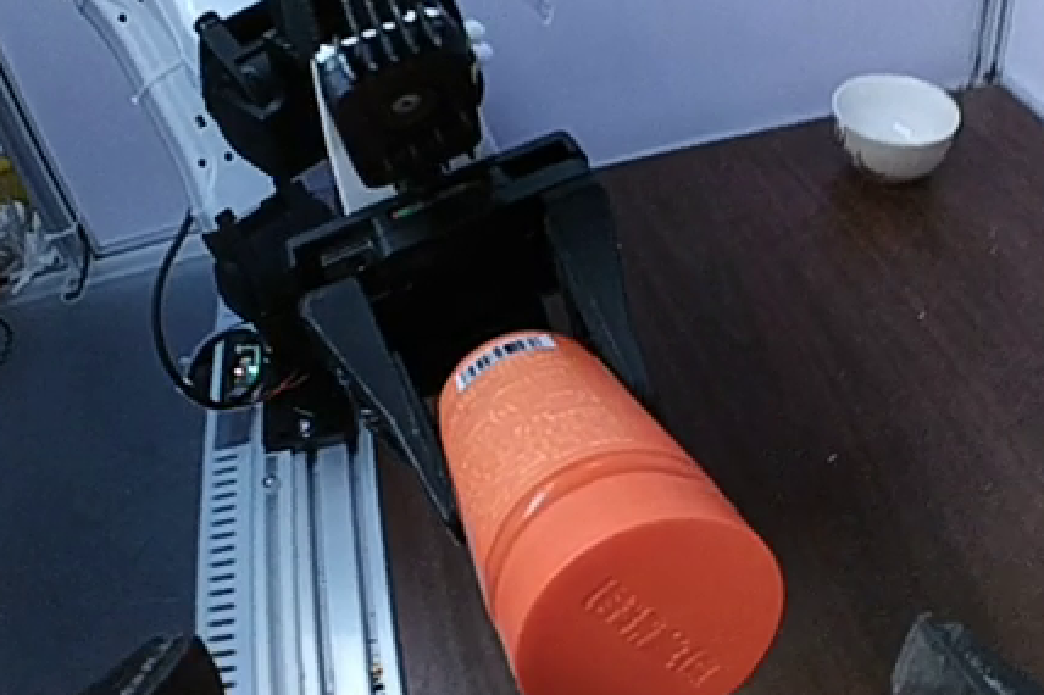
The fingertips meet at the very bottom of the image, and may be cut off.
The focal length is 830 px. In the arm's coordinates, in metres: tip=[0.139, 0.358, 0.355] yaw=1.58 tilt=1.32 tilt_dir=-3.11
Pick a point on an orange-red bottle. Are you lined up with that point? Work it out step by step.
Orange-red bottle: pixel (635, 596)
Where the gripper would land, going straight down: below the image
Offset right in the image ≈ 0.010 m
Offset up in the image ≈ 0.028 m
Image right, in the arm's axes = (cos(yaw), sin(yaw)) = (cos(1.58), sin(1.58)) = (-0.009, 1.000)
Image up, in the arm's axes = (-sin(yaw), cos(yaw)) = (-1.000, -0.009)
Move = offset right * image right + offset up * image up = 0.010 * (-0.009, 1.000) + 0.028 * (-1.000, -0.009) = (-0.028, 0.010) m
Goal = tip + move = (0.139, 0.358) + (-0.028, 0.010) = (0.111, 0.368) m
Distance to move = sqrt((-0.028)^2 + 0.010^2) = 0.030 m
Lined up (within 0.02 m)? 0.030 >= 0.02, so no
